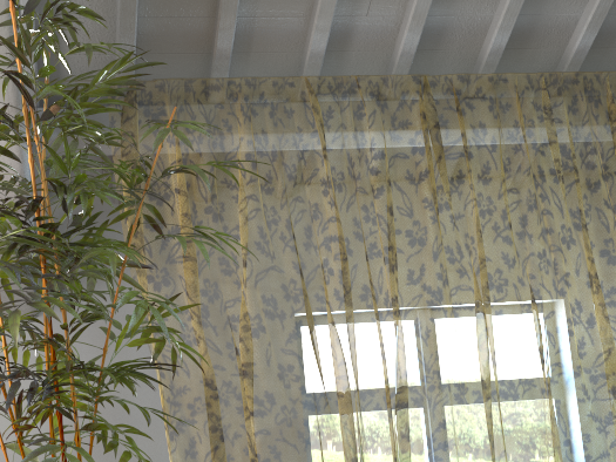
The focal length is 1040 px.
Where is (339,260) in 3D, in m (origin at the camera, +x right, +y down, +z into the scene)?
(0.31, 0.30, 10.36)

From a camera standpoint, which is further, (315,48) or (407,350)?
(407,350)

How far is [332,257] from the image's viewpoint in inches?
396

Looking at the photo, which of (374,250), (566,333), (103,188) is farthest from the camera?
(374,250)

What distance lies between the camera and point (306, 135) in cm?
1050

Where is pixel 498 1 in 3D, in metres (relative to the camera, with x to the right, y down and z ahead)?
(0.85, -1.03, 4.76)

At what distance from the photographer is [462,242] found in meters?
10.4

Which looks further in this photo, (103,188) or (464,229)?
(464,229)

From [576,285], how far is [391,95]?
8.48 ft

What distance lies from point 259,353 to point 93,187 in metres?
7.39

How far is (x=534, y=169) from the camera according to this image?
30.5 feet

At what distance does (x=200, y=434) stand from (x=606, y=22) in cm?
639

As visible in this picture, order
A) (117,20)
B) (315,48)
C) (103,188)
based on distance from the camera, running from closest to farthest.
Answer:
(103,188) < (117,20) < (315,48)

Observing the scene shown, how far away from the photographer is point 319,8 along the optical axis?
14.8 feet

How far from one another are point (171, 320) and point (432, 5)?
650cm

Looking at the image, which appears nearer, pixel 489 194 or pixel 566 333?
pixel 566 333

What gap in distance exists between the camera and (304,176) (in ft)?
34.8

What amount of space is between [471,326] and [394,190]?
4.95 ft

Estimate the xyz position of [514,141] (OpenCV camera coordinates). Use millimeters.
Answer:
(1989, -867, 10282)

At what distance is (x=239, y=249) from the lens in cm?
1069

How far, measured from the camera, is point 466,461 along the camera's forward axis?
9544 millimetres

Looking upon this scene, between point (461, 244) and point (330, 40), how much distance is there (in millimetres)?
5038

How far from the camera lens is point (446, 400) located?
980cm
